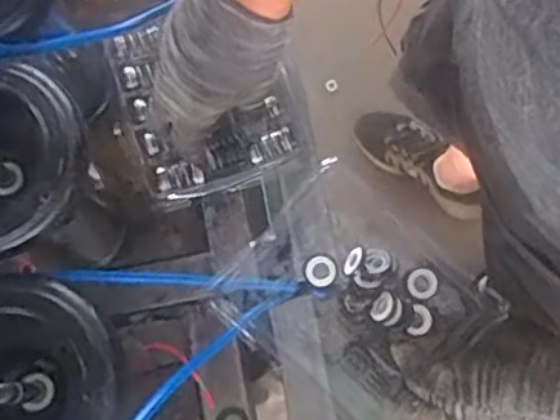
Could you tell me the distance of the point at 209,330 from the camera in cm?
58.4

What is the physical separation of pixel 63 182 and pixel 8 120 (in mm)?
77

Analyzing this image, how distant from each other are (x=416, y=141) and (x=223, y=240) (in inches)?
31.79

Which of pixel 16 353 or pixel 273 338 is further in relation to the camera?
pixel 273 338

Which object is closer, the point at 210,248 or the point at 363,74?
the point at 210,248

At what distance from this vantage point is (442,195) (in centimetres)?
132.8

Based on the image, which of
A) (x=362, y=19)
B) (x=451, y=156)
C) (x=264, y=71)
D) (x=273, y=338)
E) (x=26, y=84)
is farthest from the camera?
(x=362, y=19)

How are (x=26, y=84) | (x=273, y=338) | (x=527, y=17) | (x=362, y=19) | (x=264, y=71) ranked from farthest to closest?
(x=362, y=19), (x=273, y=338), (x=264, y=71), (x=26, y=84), (x=527, y=17)

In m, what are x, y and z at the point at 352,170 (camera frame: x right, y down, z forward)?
(0.150, -0.082, 1.526)

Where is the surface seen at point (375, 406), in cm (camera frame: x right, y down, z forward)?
(7.0, 14.3, 54.4)

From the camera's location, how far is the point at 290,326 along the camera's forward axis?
22.04 inches

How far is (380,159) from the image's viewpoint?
54.08 inches

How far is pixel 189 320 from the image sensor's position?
592 millimetres

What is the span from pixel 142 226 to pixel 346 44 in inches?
37.60

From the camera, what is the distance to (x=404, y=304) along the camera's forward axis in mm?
544

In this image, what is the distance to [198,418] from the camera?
56.8cm

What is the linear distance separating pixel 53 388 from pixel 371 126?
40.75 inches

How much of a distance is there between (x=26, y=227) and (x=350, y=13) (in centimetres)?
112.2

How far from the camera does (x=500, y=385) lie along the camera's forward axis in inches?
19.15

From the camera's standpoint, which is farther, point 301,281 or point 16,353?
point 301,281

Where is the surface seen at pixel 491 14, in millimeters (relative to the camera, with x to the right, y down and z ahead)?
(119, -110, 406)

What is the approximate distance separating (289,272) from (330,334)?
0.058m

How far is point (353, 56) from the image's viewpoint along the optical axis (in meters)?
1.467
